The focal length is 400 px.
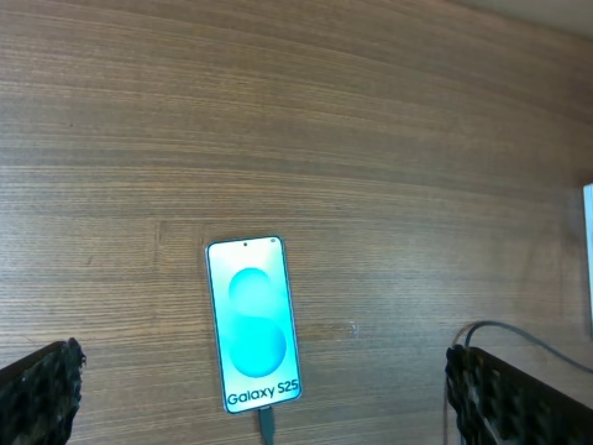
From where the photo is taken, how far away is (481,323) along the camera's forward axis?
447 mm

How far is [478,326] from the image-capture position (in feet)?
1.460

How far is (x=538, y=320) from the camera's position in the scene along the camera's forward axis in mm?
482

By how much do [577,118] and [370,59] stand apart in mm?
319

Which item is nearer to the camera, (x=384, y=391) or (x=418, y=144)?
(x=384, y=391)

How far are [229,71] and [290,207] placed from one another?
0.139 meters

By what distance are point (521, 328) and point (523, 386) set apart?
0.456m

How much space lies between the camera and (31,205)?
29.5 centimetres

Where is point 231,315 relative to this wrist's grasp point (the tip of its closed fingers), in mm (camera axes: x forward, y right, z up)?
(242, -48, -45)

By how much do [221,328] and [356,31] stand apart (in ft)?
1.090

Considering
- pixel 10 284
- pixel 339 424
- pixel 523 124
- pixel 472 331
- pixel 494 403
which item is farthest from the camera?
pixel 523 124

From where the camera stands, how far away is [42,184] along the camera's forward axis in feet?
0.981

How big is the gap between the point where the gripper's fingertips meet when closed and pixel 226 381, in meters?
0.259

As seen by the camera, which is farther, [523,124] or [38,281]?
[523,124]

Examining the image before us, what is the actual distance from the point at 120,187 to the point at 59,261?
74 millimetres

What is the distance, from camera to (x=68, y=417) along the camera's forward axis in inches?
3.60

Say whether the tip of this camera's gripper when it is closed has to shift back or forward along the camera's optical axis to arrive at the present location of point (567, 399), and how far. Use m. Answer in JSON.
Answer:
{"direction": "back", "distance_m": 0.024}

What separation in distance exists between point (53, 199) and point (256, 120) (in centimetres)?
18.6

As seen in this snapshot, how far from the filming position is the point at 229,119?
36.4 cm

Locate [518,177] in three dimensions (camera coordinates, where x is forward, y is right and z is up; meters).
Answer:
(0.495, 0.265, 0.054)

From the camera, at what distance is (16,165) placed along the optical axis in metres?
0.294

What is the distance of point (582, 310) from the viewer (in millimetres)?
511

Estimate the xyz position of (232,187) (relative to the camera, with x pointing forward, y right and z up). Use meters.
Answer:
(0.358, -0.058, 0.032)

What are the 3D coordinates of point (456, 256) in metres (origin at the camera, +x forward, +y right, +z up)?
(0.445, 0.173, -0.037)

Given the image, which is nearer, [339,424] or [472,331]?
[339,424]

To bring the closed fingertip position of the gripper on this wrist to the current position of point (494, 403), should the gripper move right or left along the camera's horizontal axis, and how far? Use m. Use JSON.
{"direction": "right", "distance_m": 0.048}

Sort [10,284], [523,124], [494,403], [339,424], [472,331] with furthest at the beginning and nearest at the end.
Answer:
[523,124]
[472,331]
[339,424]
[10,284]
[494,403]
